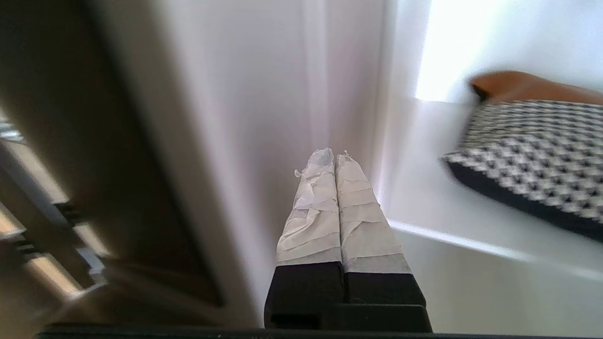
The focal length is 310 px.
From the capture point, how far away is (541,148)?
44.6 centimetres

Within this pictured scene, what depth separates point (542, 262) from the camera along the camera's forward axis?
0.444 metres

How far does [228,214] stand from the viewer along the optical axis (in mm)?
478

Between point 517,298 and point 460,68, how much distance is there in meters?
0.636

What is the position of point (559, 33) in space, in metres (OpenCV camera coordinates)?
(0.538, -0.292, 0.630)

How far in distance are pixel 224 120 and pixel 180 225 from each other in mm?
303

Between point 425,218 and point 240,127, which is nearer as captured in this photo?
point 240,127

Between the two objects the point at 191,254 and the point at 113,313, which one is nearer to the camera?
the point at 191,254

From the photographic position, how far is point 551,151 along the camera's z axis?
44.2 cm

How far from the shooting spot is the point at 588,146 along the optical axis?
440 millimetres

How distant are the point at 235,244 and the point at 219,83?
307 millimetres

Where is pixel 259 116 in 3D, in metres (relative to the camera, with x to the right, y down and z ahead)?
(-0.042, -0.062, 0.326)

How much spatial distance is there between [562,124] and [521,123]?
0.055m

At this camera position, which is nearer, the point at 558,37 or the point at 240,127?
the point at 240,127

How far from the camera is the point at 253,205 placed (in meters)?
0.441

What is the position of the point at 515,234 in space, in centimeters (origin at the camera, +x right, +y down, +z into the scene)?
(33.8, 9.4, 47.8)

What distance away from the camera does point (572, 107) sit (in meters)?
0.506

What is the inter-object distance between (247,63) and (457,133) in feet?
1.833

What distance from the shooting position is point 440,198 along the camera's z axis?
0.543m

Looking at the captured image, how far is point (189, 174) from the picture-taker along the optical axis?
451 mm

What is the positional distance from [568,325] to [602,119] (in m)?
0.592

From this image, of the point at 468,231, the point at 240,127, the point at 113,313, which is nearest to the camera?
the point at 240,127

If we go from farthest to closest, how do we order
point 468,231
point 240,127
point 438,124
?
point 438,124 > point 468,231 > point 240,127
